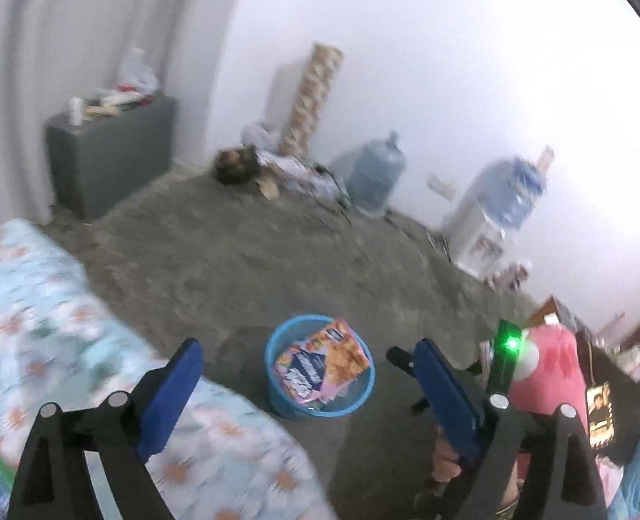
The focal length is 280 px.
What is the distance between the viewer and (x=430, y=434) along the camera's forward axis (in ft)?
2.366

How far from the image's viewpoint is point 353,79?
1.308m

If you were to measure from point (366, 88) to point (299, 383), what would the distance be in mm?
1461

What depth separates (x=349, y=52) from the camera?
4.017 feet

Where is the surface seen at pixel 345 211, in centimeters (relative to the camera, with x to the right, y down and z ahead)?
(13.7, -25.9, 148.0)

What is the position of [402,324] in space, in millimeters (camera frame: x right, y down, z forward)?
(323, 248, 1037)

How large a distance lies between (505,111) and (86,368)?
1.848 metres

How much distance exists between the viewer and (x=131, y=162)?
36.36 inches

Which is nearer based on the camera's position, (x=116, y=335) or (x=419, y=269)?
(x=116, y=335)

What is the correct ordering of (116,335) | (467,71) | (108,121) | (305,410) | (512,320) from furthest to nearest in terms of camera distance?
(512,320) > (467,71) > (108,121) > (305,410) > (116,335)

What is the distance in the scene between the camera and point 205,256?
0.944 metres

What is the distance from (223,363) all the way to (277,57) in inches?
63.69

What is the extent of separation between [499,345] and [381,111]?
148.3 cm

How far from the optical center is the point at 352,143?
5.002ft

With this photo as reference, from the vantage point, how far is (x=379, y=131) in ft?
4.754

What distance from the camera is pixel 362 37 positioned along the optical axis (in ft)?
3.799

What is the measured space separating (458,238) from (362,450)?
134.9cm

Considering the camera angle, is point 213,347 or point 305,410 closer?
point 305,410

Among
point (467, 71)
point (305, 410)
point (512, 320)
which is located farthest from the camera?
point (512, 320)

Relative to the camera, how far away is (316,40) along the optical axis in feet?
4.011

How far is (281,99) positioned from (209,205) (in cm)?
89.4

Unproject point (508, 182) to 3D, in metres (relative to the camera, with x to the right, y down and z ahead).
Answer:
(1.049, -0.436, 1.262)

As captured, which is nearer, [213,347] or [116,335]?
[116,335]
